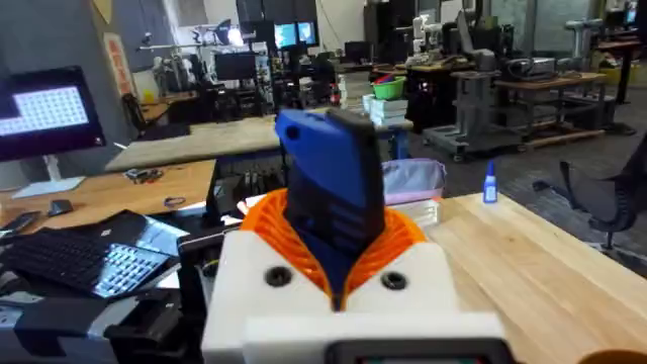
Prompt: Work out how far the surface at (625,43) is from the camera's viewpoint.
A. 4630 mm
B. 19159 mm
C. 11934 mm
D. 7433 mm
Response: A. 4630 mm

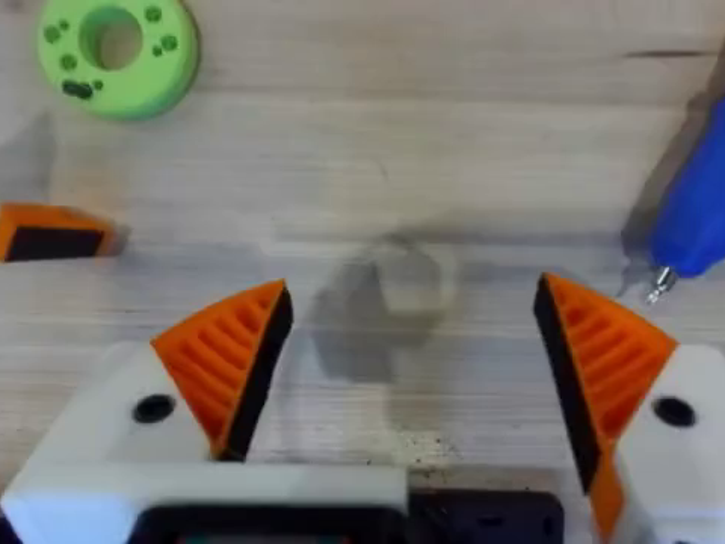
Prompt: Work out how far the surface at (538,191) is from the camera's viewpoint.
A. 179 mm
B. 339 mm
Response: B. 339 mm

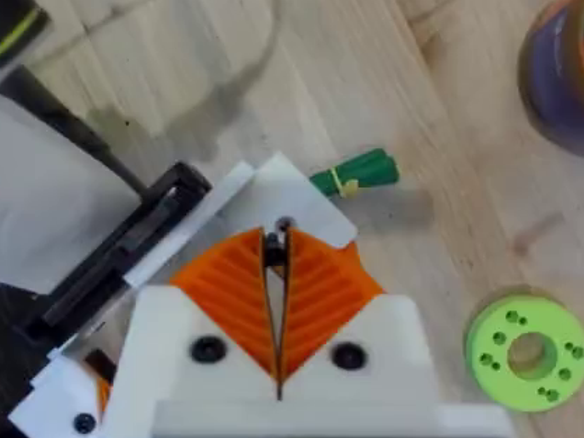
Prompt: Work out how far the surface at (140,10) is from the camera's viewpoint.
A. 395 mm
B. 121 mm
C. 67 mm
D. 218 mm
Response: A. 395 mm

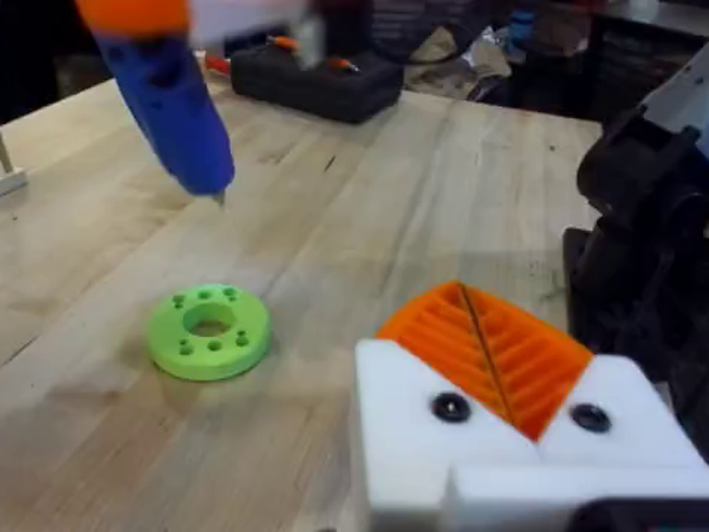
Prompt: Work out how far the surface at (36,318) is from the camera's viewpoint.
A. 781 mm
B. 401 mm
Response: B. 401 mm

